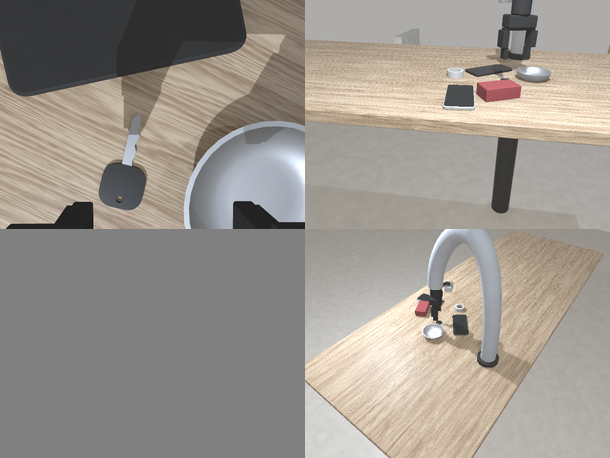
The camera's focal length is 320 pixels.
Find the depth of the phone @ (108, 38). Measure in centimeters. Number only. 19.1
Can you tell how far the bowl @ (270, 177) is from the camera? Measure in centimeters. Number only. 20.0
Can you measure the bowl @ (270, 177) to the key @ (124, 176)? Measure in centimeters. Number only. 9.0
how far away is the key @ (124, 176) from the camera in this shot
Measure in centimeters. Number only. 19.9
Tell me how far into the scene point (288, 187) sits, measured from the camera. Measure in centimeters. Number only. 20.1
